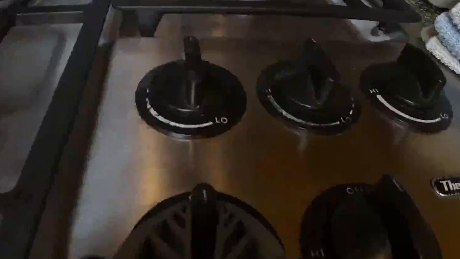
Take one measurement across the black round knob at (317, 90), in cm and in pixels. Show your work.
Real size ≈ 4.1 cm
Edges: (278, 118), (339, 75)
Size in the image = √((339 − 278)² + (118 − 75)²) = 75 px
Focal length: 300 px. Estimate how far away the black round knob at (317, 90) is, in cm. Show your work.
Depth = focal length × real size / size in the image = 300 × 4.1 / 75 = 16.4 cm
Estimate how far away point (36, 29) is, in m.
0.252
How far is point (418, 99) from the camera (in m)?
0.179
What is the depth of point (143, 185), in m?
0.146
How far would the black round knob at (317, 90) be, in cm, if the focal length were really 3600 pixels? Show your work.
Depth = focal length × real size / size in the image = 3600 × 4.1 / 75 = 196.8 cm
